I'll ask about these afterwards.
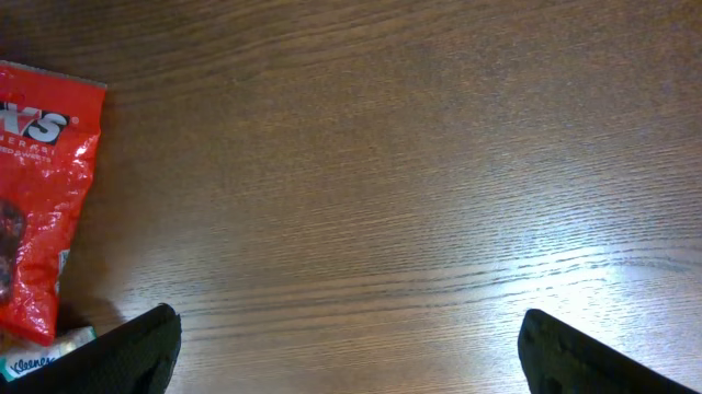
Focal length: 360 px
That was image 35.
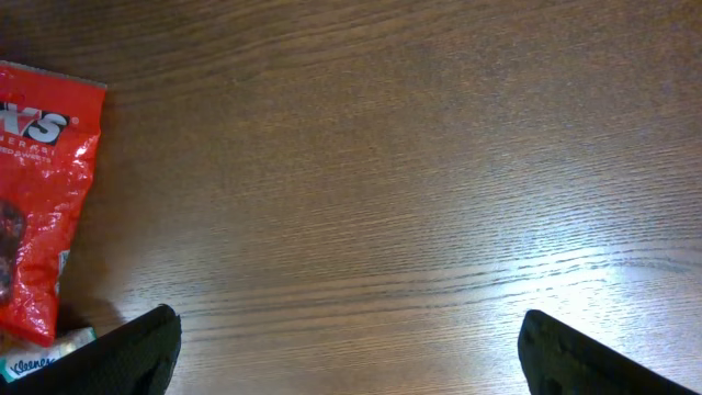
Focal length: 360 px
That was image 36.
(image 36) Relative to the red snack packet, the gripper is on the right.
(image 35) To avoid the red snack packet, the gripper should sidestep right.
